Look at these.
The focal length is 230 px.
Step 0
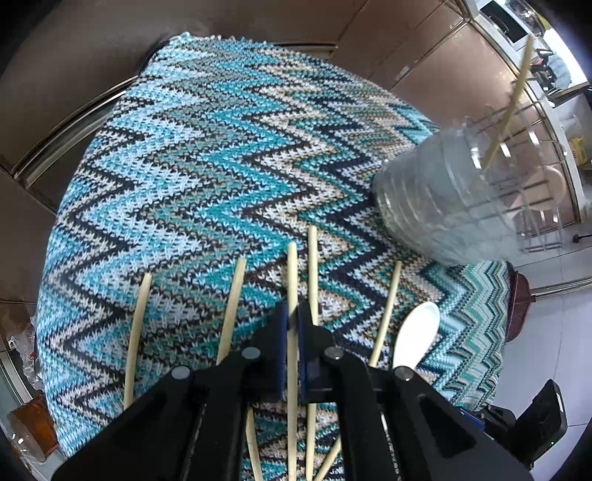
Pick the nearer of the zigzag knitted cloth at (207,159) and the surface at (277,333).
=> Should be the surface at (277,333).
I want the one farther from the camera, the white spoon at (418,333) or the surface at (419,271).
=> It would be the surface at (419,271).
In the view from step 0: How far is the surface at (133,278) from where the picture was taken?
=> The depth is 103 mm.
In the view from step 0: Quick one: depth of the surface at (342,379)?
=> The depth is 65 mm.
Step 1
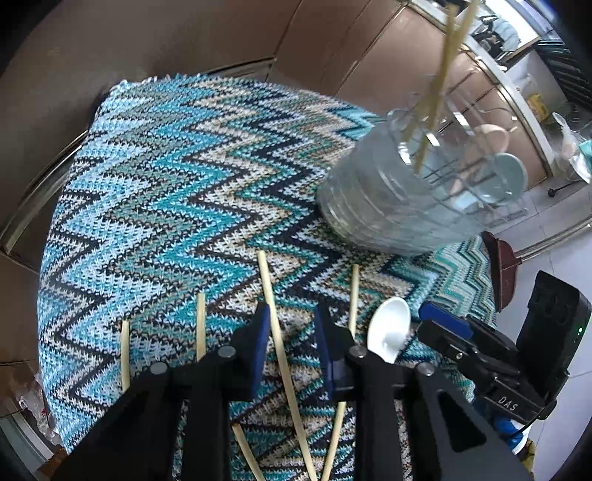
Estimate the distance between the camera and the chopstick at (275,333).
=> 141 mm or so.
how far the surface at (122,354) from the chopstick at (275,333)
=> About 103 mm, straight-line.
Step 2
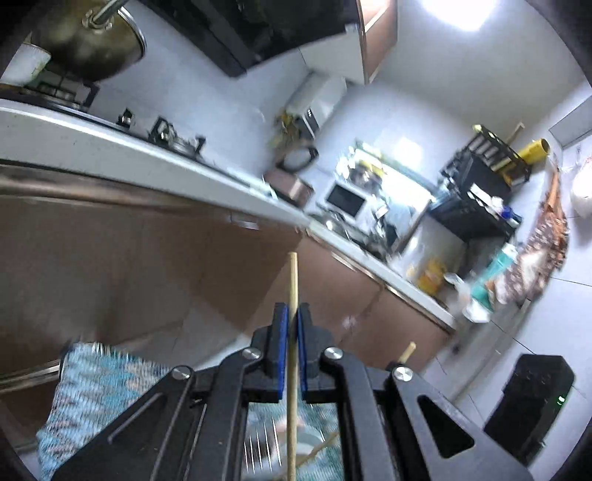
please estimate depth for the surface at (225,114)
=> I'd say 912 mm.
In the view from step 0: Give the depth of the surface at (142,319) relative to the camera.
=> It's roughly 100 mm from the lens.
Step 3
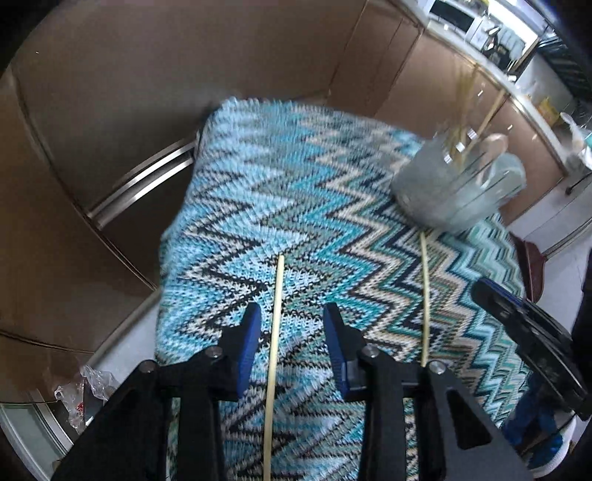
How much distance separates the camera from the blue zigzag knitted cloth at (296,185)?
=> Close to 228 mm.
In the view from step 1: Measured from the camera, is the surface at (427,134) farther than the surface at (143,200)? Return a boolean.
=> false
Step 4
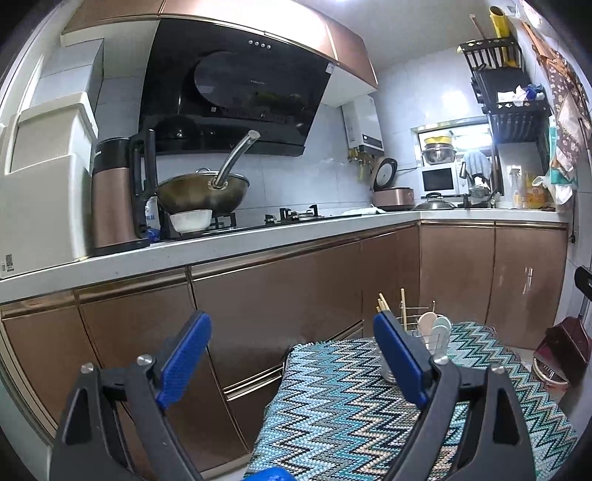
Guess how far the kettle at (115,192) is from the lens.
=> I'd say 358 mm.
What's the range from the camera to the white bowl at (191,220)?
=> Approximately 503 mm.
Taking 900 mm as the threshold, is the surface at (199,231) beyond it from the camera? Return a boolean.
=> false
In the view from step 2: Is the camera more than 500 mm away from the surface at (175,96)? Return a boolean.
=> true
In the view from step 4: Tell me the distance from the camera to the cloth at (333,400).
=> The cloth at (333,400) sits about 386 mm away.
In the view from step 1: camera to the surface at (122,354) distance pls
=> 99 mm, roughly.
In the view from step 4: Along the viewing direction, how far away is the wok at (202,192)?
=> Depth: 599 mm.
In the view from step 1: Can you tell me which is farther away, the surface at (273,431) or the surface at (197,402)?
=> The surface at (273,431), it's more distant.
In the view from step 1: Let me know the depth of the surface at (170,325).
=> Roughly 120 mm from the viewpoint.
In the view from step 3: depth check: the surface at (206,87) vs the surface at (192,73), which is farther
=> Farther: the surface at (206,87)
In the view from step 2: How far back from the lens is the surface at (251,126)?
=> I'd say 1115 mm.
